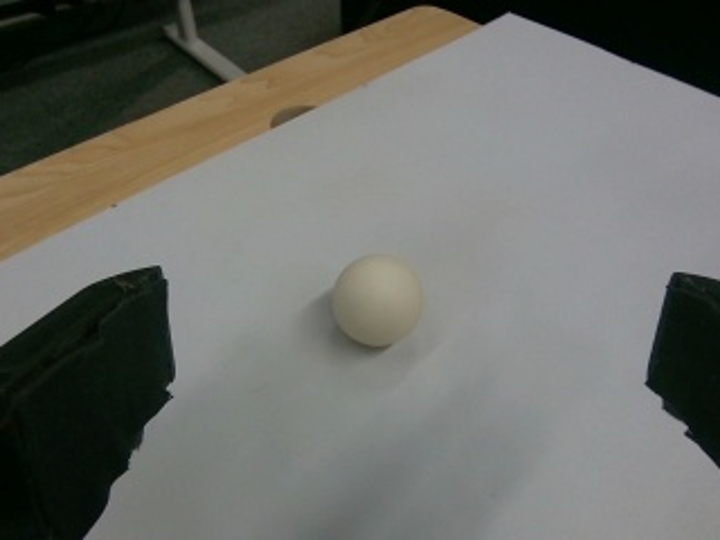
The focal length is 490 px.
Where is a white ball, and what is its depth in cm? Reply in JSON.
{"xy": [376, 293], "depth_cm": 20.1}
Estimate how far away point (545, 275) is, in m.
0.26
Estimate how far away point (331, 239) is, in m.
0.27
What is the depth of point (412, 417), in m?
0.20
